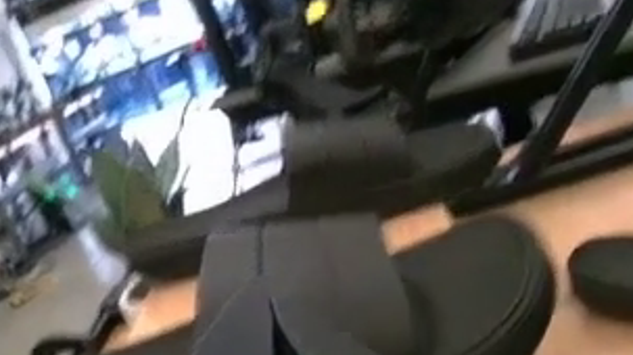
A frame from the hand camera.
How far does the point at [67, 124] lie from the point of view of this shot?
Around 4.95 meters.
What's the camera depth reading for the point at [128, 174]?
Around 0.59 meters.
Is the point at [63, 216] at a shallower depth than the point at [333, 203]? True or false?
False.
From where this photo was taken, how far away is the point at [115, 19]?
Around 5.03 meters.
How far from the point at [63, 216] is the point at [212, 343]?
Around 5.11 meters.
